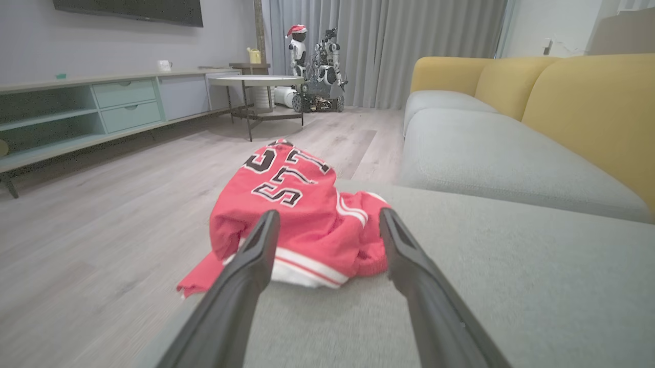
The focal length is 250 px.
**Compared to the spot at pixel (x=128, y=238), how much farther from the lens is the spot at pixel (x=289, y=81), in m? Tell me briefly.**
Just about 1.142m.

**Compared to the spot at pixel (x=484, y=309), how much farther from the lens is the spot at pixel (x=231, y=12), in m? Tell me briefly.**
Just about 2.542m.

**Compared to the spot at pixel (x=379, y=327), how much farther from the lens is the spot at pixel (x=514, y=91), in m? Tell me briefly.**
Just about 1.274m.

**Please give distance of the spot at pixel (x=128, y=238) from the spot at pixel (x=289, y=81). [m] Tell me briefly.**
Looks like 1.646m.

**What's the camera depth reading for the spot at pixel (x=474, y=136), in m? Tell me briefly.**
It's 0.878m away.

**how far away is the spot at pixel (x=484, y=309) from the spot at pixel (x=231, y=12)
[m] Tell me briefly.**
About 3.586m apart.

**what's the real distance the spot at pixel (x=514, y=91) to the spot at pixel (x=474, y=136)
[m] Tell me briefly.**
That's roughly 0.991m.

